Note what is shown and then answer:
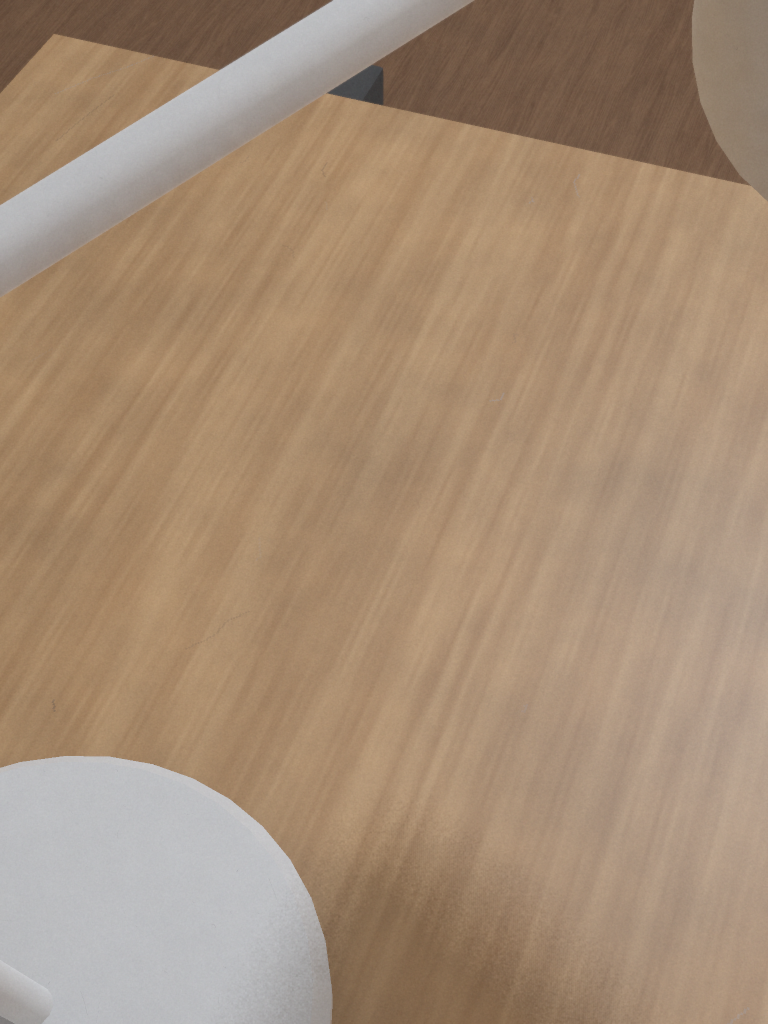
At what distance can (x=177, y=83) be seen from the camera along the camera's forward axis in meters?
0.72

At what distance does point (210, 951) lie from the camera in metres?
0.42

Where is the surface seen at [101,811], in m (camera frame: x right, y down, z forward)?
(-0.085, 0.090, 0.451)

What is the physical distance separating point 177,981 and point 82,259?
333mm

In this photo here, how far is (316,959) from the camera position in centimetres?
42.3

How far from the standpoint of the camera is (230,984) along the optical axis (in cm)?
41.7

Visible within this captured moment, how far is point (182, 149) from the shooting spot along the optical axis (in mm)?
238

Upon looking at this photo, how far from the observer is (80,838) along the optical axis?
17.55 inches

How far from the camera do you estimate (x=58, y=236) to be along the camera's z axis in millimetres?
235

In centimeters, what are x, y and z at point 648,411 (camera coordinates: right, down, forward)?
(10.2, -3.9, 57.9)

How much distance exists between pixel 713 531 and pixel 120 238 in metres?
0.28

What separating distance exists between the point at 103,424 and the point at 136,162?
34.8 cm

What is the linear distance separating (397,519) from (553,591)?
64mm

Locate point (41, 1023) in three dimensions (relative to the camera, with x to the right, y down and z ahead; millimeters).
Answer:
(-94, 140, 410)

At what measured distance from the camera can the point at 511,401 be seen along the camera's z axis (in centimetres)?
58.3

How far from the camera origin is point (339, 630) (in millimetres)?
515

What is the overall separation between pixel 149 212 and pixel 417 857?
329mm

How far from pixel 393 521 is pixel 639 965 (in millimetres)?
183

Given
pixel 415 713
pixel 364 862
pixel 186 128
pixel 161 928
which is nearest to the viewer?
pixel 186 128

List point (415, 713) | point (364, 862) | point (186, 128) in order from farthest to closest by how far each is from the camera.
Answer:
point (415, 713) > point (364, 862) > point (186, 128)

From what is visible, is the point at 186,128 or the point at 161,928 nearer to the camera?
the point at 186,128

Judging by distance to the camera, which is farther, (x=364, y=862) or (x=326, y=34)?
(x=364, y=862)

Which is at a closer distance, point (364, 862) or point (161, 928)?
point (161, 928)
